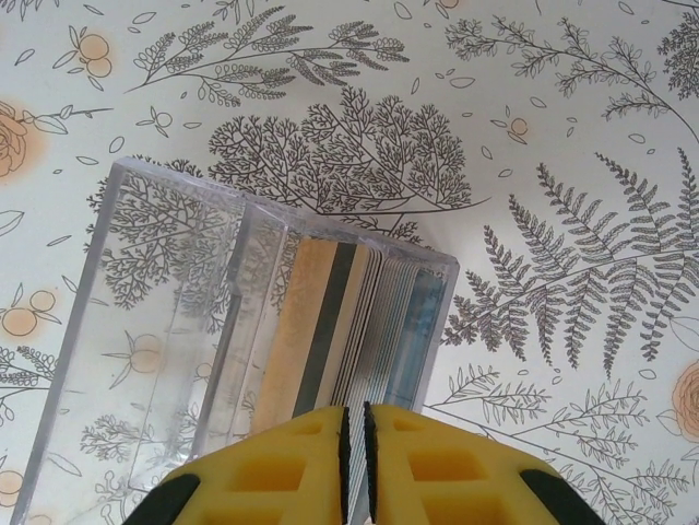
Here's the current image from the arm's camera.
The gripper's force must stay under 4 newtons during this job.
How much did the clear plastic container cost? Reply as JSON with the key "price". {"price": "can't tell from the photo"}
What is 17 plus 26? It is 43
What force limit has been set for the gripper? 4 newtons
What's the range from the camera to the spot at pixel <28, 255>? Use mm. A rough figure will do. Reply in plain English. Roughly 158 millimetres.
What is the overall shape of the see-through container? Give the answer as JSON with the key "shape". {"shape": "rectangular"}
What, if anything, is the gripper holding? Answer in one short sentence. The gripper does not appear to be holding anything.
